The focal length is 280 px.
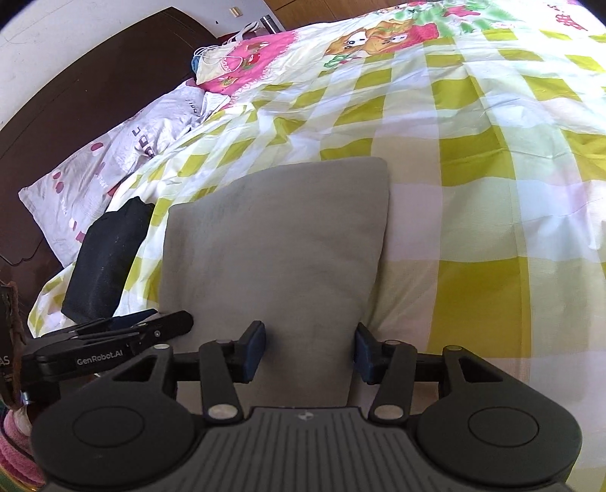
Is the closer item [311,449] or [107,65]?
[311,449]

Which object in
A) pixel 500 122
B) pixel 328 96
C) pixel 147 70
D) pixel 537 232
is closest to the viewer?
pixel 537 232

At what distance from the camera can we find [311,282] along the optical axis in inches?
6.02

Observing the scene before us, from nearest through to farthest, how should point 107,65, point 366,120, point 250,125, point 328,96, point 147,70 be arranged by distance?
point 366,120 → point 328,96 → point 250,125 → point 107,65 → point 147,70

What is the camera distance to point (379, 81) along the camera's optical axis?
0.315 metres

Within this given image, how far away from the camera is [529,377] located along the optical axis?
9.0 centimetres

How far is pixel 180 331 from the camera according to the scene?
183 millimetres

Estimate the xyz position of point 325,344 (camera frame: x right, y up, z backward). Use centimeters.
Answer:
(1.0, -4.1, -13.6)

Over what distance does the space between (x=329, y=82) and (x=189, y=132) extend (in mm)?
406

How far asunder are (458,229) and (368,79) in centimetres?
30.6

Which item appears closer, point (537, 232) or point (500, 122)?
point (537, 232)

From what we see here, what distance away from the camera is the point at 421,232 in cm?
16.1

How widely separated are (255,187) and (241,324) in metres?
0.097

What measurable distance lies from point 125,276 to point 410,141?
42.4cm

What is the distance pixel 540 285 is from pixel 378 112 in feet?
0.765

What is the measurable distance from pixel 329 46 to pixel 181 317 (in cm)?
74.1

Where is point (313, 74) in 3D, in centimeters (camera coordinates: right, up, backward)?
(1.8, 38.3, -48.4)

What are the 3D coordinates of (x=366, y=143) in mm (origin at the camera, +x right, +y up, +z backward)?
(54, 105, -230)

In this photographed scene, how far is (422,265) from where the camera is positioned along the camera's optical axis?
15.0 cm

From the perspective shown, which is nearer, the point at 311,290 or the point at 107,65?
the point at 311,290

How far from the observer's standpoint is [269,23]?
1.219 metres

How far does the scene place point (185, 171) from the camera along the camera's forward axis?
1.523ft

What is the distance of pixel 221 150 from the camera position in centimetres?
44.1
